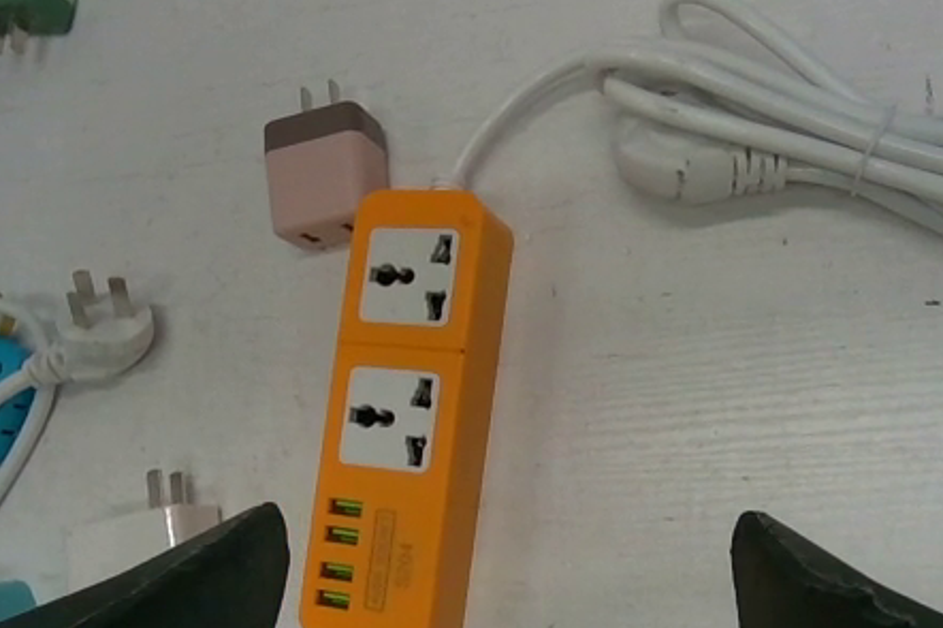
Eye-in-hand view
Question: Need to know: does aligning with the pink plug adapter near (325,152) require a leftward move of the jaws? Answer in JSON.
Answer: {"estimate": true}

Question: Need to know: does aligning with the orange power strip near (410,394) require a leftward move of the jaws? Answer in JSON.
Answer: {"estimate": true}

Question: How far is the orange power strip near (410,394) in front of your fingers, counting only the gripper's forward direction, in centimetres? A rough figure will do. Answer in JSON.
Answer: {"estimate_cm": 11}

